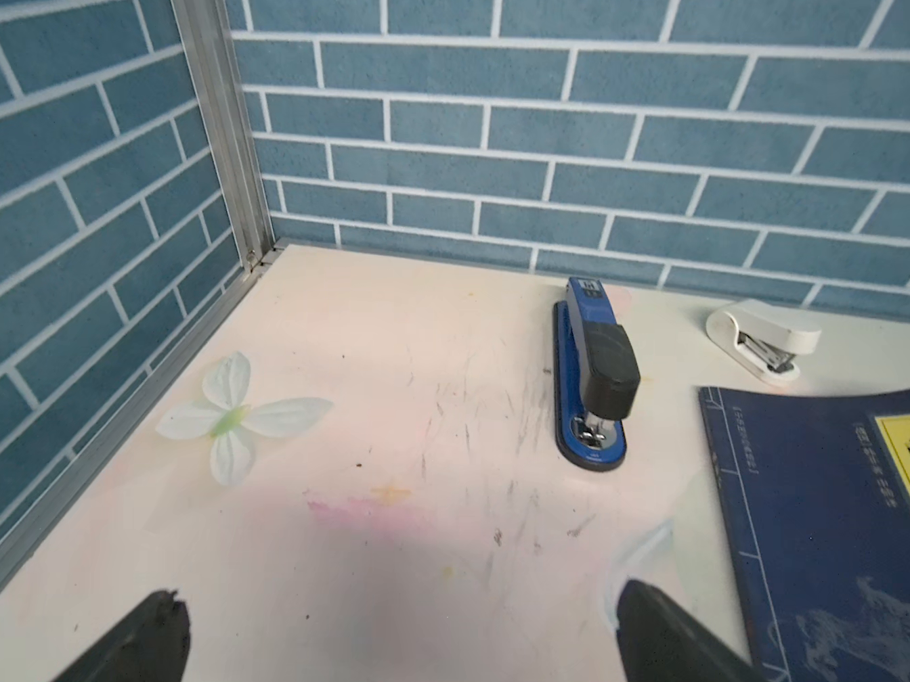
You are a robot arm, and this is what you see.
**If a grasp were aimed at the exact centre of this view, on which side of the gripper would the small white stapler near [764, 337] be, right or left? Format: JSON**
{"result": "right"}

**Swinging the camera left or right: which one points it more at the small white stapler near [764, 337]? Format: JSON**
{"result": "right"}

**If I pad the canvas so the blue-and-black stapler near [596, 378] ends up centred, which side needs the extra padding, left or right? Format: JSON**
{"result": "right"}

